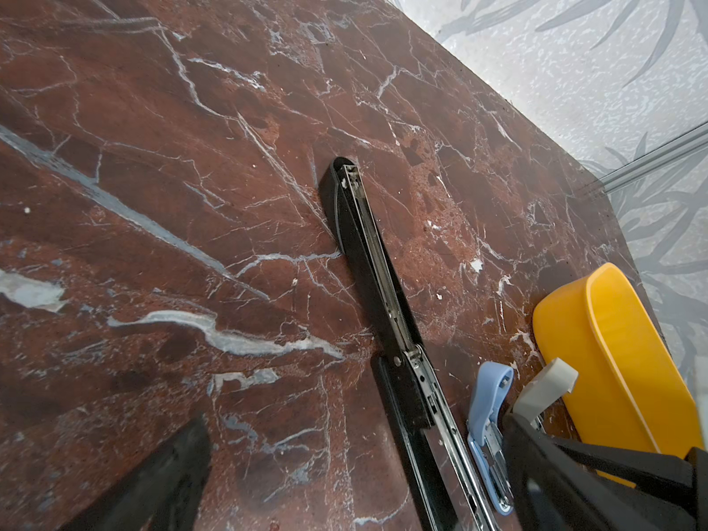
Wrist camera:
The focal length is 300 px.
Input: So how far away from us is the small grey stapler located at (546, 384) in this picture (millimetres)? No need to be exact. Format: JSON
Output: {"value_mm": 221}
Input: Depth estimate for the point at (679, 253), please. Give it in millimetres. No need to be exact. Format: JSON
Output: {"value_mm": 645}
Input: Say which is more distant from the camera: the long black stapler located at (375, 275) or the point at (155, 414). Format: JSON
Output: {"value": "long black stapler located at (375, 275)"}
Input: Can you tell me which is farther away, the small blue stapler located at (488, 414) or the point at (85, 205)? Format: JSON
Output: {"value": "small blue stapler located at (488, 414)"}
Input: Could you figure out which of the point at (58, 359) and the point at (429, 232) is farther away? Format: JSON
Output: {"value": "point at (429, 232)"}
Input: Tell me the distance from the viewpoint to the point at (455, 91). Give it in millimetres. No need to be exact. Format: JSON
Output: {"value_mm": 450}
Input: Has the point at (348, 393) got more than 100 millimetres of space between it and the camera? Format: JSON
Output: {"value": true}
